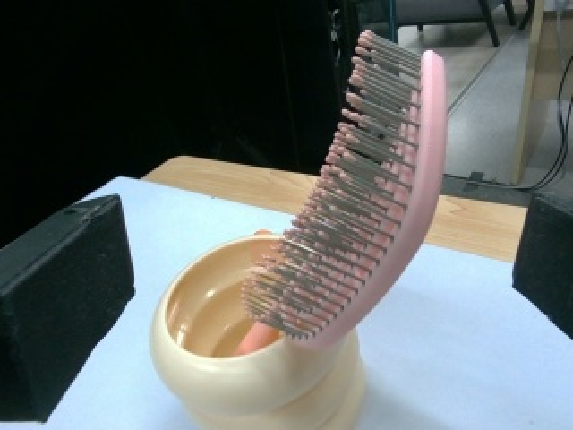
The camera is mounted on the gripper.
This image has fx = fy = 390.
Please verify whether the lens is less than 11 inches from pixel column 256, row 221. no
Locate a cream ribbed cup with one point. column 262, row 357
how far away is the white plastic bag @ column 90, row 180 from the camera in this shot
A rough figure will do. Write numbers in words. no white plastic bag in this image
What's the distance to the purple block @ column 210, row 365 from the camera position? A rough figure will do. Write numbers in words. not found
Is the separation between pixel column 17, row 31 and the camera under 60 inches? yes
